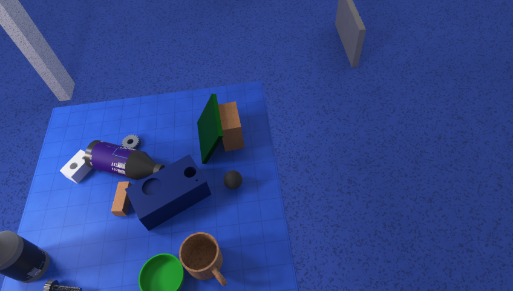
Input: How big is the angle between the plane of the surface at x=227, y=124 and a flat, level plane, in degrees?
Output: 0°.
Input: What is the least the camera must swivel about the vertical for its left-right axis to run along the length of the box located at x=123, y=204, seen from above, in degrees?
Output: 90°.
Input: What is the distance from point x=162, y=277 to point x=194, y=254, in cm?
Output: 7.5 centimetres.
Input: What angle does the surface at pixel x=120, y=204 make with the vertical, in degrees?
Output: 89°.
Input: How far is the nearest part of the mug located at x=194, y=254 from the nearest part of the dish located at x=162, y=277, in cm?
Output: 0.5 centimetres.
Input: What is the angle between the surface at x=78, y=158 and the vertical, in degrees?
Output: 89°.
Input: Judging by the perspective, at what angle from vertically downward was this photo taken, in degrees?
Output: 35°.
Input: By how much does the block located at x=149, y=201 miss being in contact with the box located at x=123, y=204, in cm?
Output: 1.1 centimetres.
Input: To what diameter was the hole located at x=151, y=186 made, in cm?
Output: 4.2 centimetres.
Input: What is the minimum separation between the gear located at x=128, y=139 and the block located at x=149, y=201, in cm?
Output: 13.1 centimetres.
